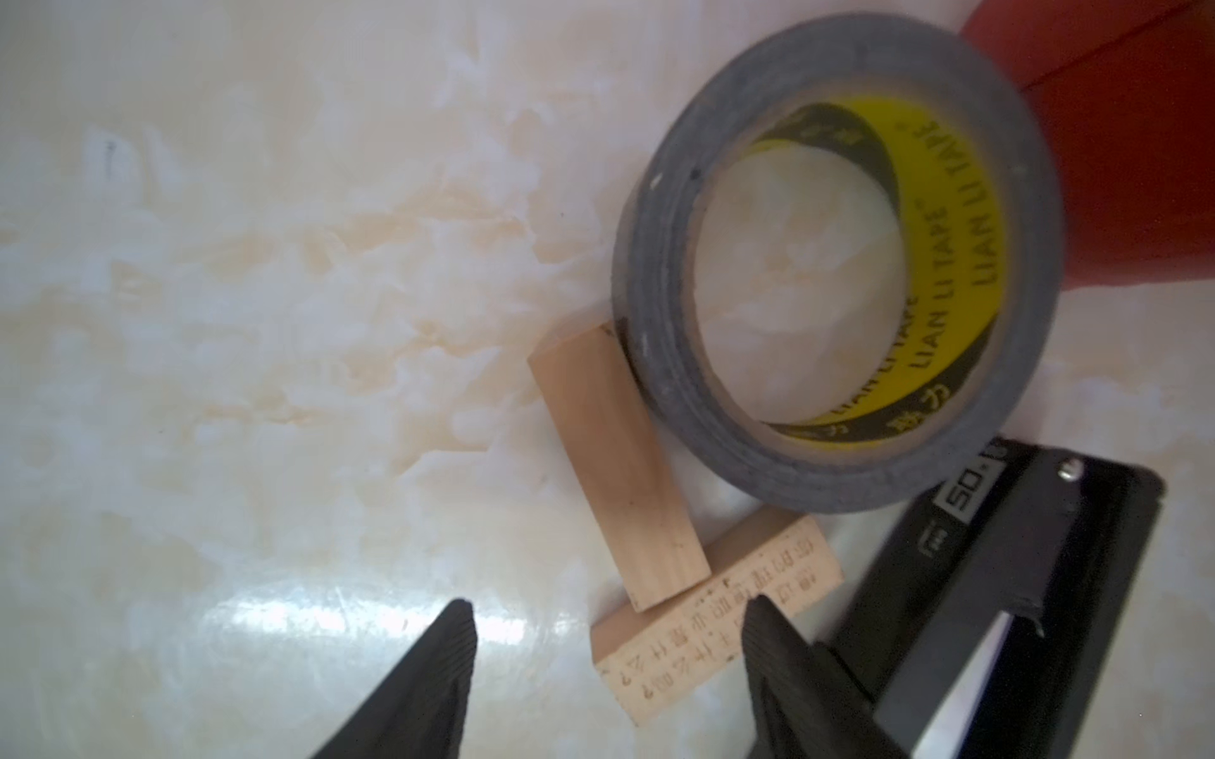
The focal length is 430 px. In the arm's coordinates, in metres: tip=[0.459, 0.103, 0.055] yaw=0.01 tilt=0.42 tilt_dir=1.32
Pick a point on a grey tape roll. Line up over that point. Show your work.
Grey tape roll: pixel (823, 472)
Going straight down, the gripper lands at: (591, 547)
Error right in the picture ≈ 0.053 m
Error up in the picture ≈ 0.029 m
Picture right, in the arm's axes = (cos(yaw), sin(yaw)) = (cos(0.01), sin(0.01)) = (1.000, 0.010)
Picture up, in the arm's axes = (-sin(yaw), cos(yaw)) = (-0.010, 1.000)
Move = error right * picture right + error up * picture up = 0.053 * (1.000, 0.010) + 0.029 * (-0.010, 1.000) = (0.053, 0.030) m
Target = tip + move = (0.459, 0.103) + (0.053, 0.030) = (0.512, 0.133) m
Distance to move = sqrt(0.053^2 + 0.030^2) = 0.061 m
Lined up to begin with (within 0.02 m)? 0.061 >= 0.02, so no
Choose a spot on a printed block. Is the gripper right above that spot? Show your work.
Printed block: pixel (715, 610)
Going straight down, the gripper lands at: (591, 547)
Error right in the picture ≈ 0.035 m
Error up in the picture ≈ -0.013 m
Picture right, in the arm's axes = (cos(yaw), sin(yaw)) = (cos(0.01), sin(0.01)) = (1.000, 0.010)
Picture up, in the arm's axes = (-sin(yaw), cos(yaw)) = (-0.010, 1.000)
Move = error right * picture right + error up * picture up = 0.035 * (1.000, 0.010) + (-0.013) * (-0.010, 1.000) = (0.035, -0.013) m
Target = tip + move = (0.459, 0.103) + (0.035, -0.013) = (0.494, 0.090) m
Distance to move = sqrt(0.035^2 + (-0.013)^2) = 0.037 m
Lined up (within 0.02 m)? 0.037 >= 0.02, so no
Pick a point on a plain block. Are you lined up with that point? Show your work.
Plain block: pixel (619, 466)
Going straight down, the gripper lands at: (591, 547)
Error right in the picture ≈ 0.006 m
Error up in the picture ≈ 0.027 m
Picture right, in the arm's axes = (cos(yaw), sin(yaw)) = (cos(0.01), sin(0.01)) = (1.000, 0.010)
Picture up, in the arm's axes = (-sin(yaw), cos(yaw)) = (-0.010, 1.000)
Move = error right * picture right + error up * picture up = 0.006 * (1.000, 0.010) + 0.027 * (-0.010, 1.000) = (0.006, 0.027) m
Target = tip + move = (0.459, 0.103) + (0.006, 0.027) = (0.465, 0.130) m
Distance to move = sqrt(0.006^2 + 0.027^2) = 0.028 m
Lined up (within 0.02 m)? 0.028 >= 0.02, so no
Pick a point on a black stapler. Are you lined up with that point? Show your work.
Black stapler: pixel (1018, 592)
Going straight down, the gripper lands at: (591, 547)
Error right in the picture ≈ 0.120 m
Error up in the picture ≈ -0.007 m
Picture right, in the arm's axes = (cos(yaw), sin(yaw)) = (cos(0.01), sin(0.01)) = (1.000, 0.010)
Picture up, in the arm's axes = (-sin(yaw), cos(yaw)) = (-0.010, 1.000)
Move = error right * picture right + error up * picture up = 0.120 * (1.000, 0.010) + (-0.007) * (-0.010, 1.000) = (0.120, -0.006) m
Target = tip + move = (0.459, 0.103) + (0.120, -0.006) = (0.579, 0.097) m
Distance to move = sqrt(0.120^2 + (-0.006)^2) = 0.120 m
Lined up (within 0.02 m)? 0.120 >= 0.02, so no
